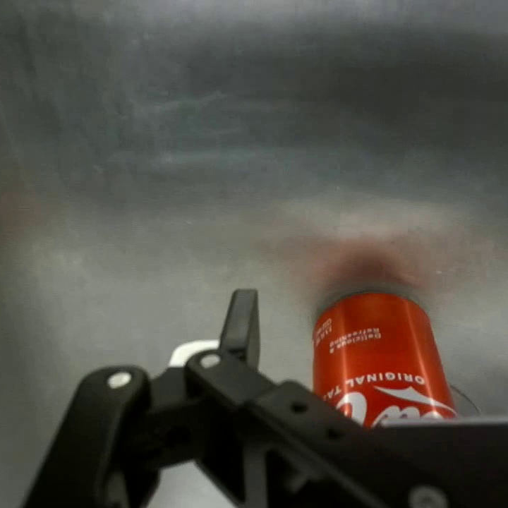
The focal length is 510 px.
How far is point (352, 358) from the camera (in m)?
0.20
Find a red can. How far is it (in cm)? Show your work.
Position in the image: (377, 346)
Opposite edges: (313, 366), (438, 351)
Size in pixels = √((438 − 313)² + (366 − 351)²) = 126 px
Real size ≈ 5.3 cm
Depth = focal length × real size / size in pixels = 510 × 5.3 / 126 = 21.5 cm
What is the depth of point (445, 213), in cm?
21.4
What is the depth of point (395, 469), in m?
0.07
